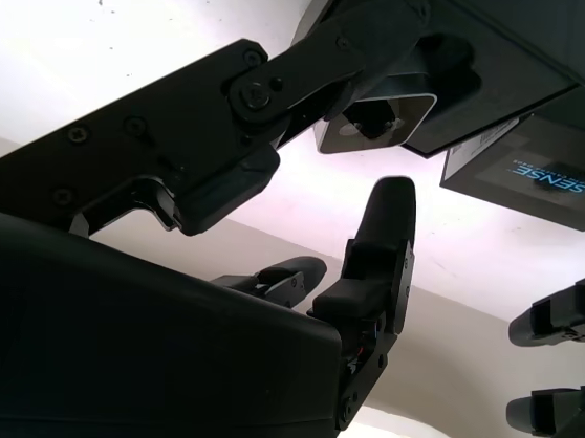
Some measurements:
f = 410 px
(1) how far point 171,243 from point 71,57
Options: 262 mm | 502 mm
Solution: 502 mm
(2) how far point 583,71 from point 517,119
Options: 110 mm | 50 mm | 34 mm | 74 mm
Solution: 34 mm
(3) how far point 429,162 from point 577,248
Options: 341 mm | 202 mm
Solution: 202 mm
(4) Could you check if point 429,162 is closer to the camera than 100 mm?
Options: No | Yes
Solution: No
